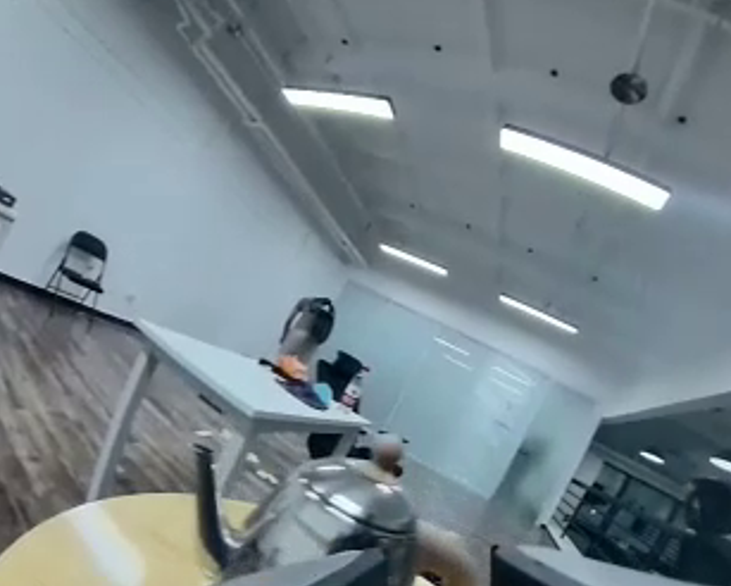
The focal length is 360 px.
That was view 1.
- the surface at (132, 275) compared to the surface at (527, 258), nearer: the surface at (132, 275)
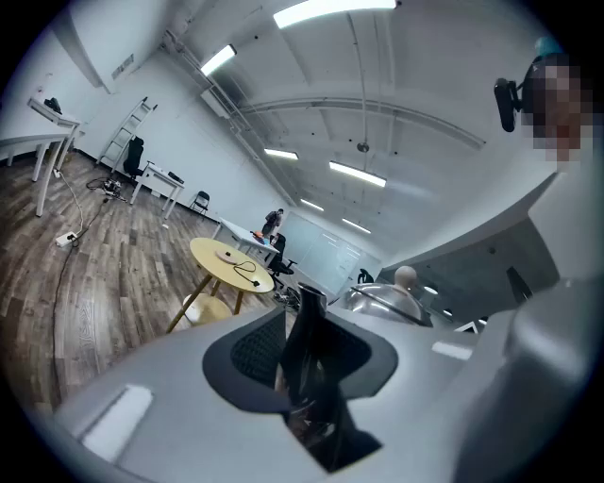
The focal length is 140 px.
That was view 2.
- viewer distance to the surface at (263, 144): 3.9 metres
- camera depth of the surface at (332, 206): 6.4 metres
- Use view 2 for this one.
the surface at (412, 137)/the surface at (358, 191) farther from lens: the surface at (358, 191)
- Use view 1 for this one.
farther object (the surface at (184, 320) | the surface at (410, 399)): the surface at (410, 399)
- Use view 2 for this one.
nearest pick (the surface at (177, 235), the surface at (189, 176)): the surface at (177, 235)
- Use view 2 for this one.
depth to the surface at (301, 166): 5.3 metres
